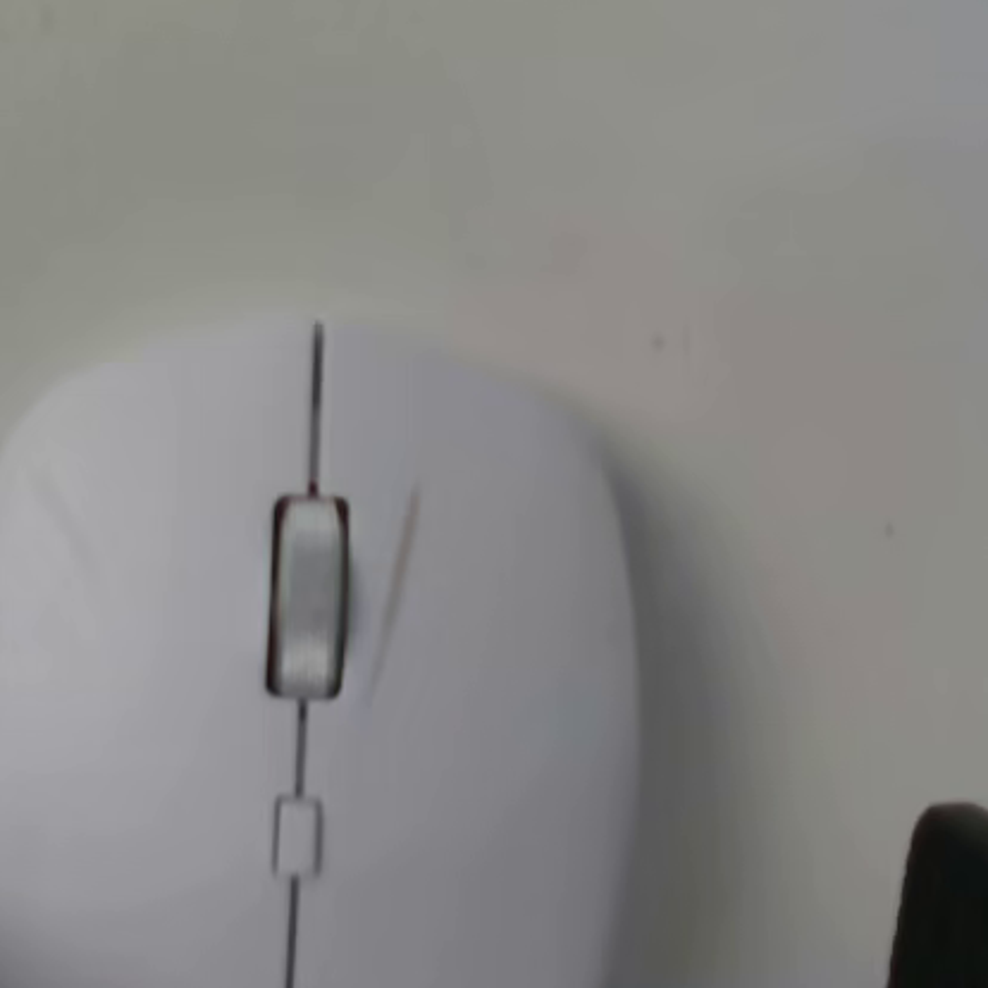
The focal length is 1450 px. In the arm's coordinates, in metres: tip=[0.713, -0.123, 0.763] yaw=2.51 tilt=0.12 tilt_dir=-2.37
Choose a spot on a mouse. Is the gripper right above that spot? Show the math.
Mouse: pixel (292, 695)
Where the gripper would land: (331, 841)
Error right in the picture ≈ -0.004 m
Error up in the picture ≈ 0.013 m
Picture right, in the arm's axes = (cos(yaw), sin(yaw)) = (cos(2.51), sin(2.51)) = (-0.807, 0.590)
Picture up, in the arm's axes = (-sin(yaw), cos(yaw)) = (-0.590, -0.807)
Move = error right × picture right + error up × picture up = -0.004 × (-0.807, 0.590) + 0.013 × (-0.590, -0.807) = (-0.004, -0.013) m
New position = tip + move = (0.713, -0.123) + (-0.004, -0.013) = (0.709, -0.136) m
Distance to move = √((-0.004)² + (-0.013)²) = 0.014 m
Lined up (within 0.02 m)? 0.014 < 0.02, so yes
